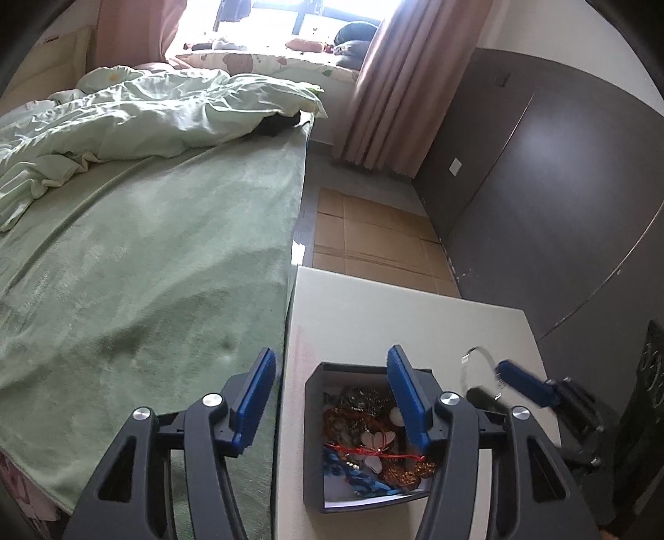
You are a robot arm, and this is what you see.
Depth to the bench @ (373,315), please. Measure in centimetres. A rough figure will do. 31
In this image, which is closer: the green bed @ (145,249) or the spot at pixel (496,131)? green bed @ (145,249)
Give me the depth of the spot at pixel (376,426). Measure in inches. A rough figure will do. 8
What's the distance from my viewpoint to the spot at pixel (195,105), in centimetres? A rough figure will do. 43
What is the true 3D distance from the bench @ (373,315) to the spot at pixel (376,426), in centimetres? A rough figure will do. 14
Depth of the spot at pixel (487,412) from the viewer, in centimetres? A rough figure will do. 7
